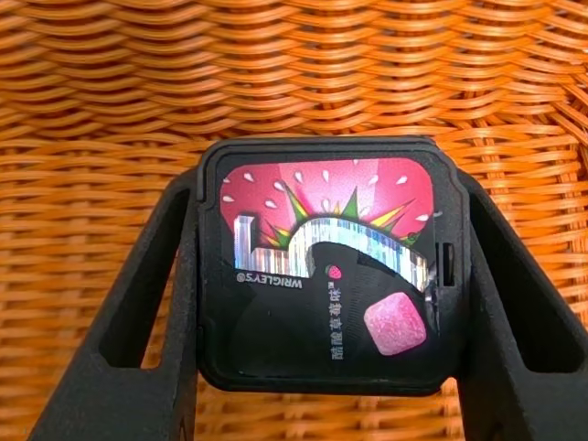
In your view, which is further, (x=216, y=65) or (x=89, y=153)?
(x=89, y=153)

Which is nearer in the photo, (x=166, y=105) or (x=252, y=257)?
(x=252, y=257)

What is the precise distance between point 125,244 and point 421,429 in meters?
0.11

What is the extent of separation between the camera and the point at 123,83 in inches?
7.36

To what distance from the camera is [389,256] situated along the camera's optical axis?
8.8 centimetres

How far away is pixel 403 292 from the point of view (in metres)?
0.09

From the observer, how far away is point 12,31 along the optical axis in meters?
0.17

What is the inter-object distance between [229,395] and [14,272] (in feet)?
0.28

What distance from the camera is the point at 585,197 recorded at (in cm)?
20.4

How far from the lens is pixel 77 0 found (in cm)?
15.7

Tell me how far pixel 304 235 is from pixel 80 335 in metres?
0.13

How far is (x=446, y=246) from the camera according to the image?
8.9cm

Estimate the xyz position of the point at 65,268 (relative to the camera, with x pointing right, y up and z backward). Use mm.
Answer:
(-77, -16, -196)

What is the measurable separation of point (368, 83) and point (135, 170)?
8.5 centimetres

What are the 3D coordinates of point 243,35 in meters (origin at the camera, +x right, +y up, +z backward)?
(-0.015, 0.054, -0.170)

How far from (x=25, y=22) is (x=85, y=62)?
2.1 centimetres

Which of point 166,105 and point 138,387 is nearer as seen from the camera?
point 138,387

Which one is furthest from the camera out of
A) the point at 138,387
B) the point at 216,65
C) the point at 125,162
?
the point at 125,162

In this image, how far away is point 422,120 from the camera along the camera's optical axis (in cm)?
21.0

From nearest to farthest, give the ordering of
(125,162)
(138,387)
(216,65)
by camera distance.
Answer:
(138,387), (216,65), (125,162)

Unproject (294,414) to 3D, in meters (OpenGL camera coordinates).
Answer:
(0.000, -0.060, -0.186)

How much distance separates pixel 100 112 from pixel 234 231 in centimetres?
12.9

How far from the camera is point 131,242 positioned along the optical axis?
0.20 meters
